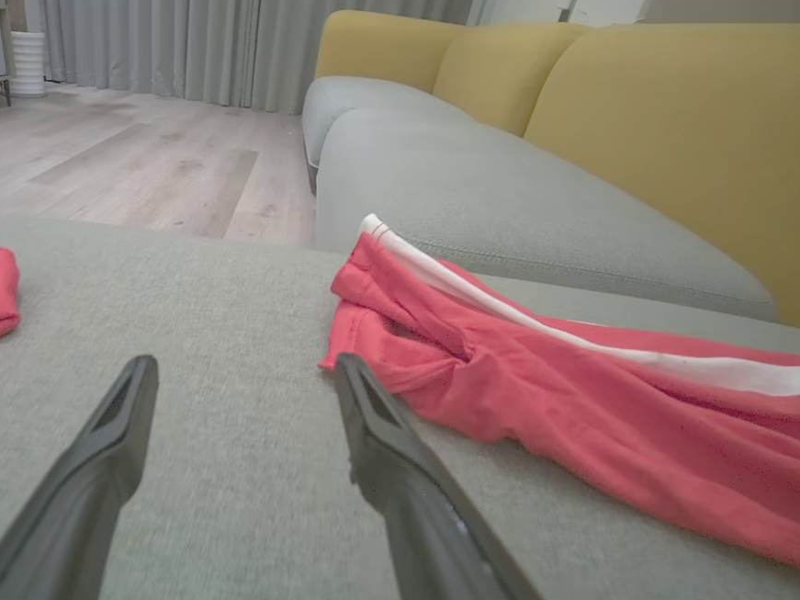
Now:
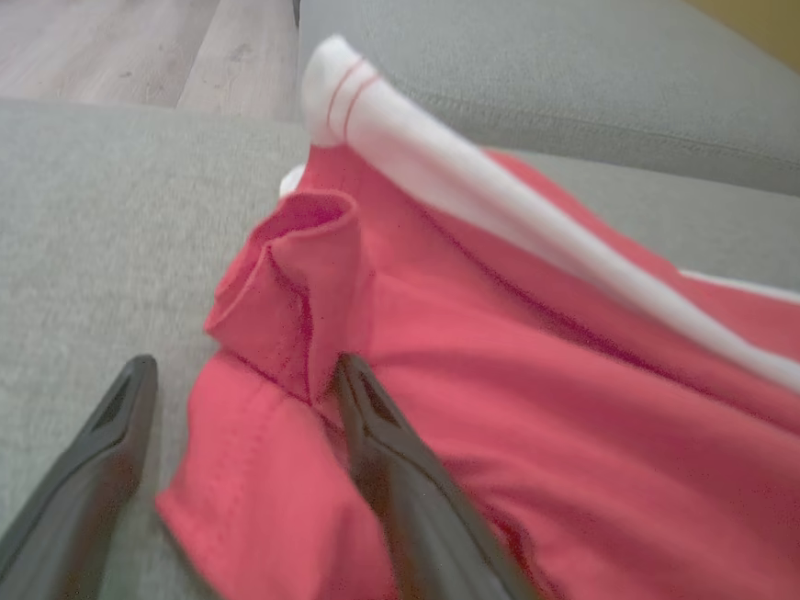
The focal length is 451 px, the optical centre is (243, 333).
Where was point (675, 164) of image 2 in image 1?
[591, 287]
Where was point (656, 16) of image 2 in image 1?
[576, 194]
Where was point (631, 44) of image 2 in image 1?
[554, 212]
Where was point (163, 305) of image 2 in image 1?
[295, 315]
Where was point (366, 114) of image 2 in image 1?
[383, 240]
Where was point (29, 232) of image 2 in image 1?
[225, 286]
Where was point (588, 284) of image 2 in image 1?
[478, 305]
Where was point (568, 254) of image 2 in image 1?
[468, 292]
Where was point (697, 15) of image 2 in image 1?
[612, 192]
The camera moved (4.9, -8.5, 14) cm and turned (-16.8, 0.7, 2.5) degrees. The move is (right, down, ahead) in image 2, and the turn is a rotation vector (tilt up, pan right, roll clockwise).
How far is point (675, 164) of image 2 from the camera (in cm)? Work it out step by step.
In image 1: (591, 287)
Lens distortion: too large to triangulate
Estimated depth: about 36.0 cm
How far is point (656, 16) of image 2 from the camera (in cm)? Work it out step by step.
In image 1: (576, 194)
Lens distortion: too large to triangulate
Estimated depth: about 46.2 cm
